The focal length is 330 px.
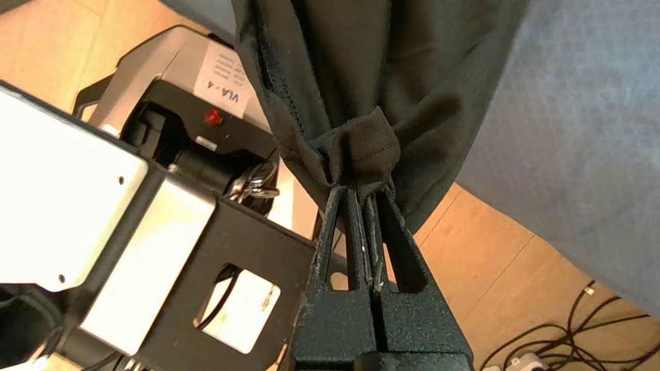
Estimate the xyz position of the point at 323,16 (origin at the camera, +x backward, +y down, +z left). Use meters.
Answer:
(-0.155, -0.080, 0.004)

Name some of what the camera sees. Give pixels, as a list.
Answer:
- garment (372, 103)

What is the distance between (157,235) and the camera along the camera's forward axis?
259 millimetres

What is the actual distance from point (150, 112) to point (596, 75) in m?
0.68

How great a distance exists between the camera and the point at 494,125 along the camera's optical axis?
0.731 ft

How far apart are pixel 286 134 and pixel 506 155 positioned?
163 millimetres

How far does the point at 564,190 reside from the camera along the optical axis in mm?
221

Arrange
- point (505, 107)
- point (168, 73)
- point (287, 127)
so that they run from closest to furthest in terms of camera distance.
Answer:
1. point (287, 127)
2. point (505, 107)
3. point (168, 73)

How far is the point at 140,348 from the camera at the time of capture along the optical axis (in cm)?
26.8

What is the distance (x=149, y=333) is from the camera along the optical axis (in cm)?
26.8

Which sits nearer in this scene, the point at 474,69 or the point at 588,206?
the point at 474,69

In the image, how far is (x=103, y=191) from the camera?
0.26 metres

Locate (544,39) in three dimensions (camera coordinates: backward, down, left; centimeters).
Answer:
(-18.7, -8.4, -12.1)

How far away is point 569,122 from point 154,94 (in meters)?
0.63

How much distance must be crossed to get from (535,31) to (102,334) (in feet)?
1.23

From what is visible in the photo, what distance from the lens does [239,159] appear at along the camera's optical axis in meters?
0.63

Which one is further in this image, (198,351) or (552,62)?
(198,351)

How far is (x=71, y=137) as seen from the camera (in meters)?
0.26
